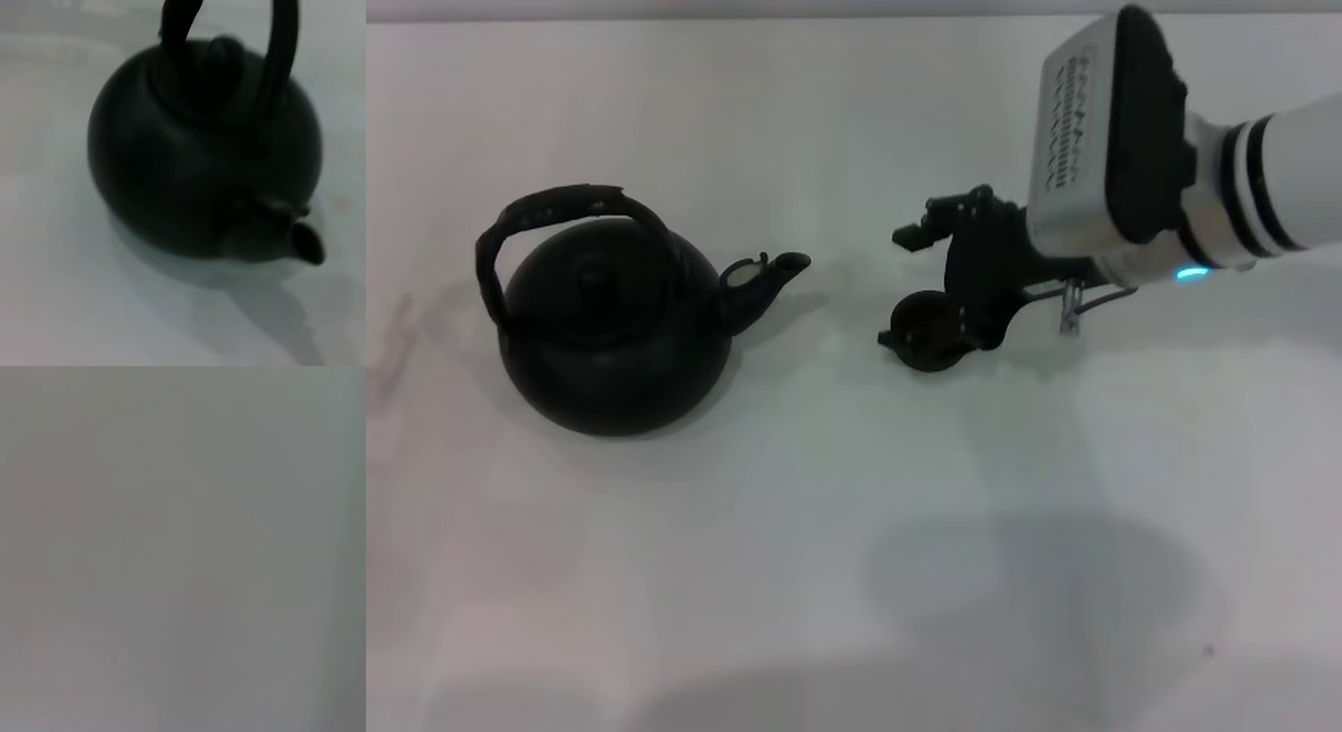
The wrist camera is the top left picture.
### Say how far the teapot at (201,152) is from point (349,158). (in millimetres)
The distance is about 183 millimetres.

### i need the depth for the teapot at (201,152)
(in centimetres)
About 23.1 centimetres.

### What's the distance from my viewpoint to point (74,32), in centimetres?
43.6 centimetres, roughly.

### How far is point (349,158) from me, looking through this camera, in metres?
Looks like 0.372 metres.

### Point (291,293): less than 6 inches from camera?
No

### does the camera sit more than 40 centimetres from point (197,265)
No

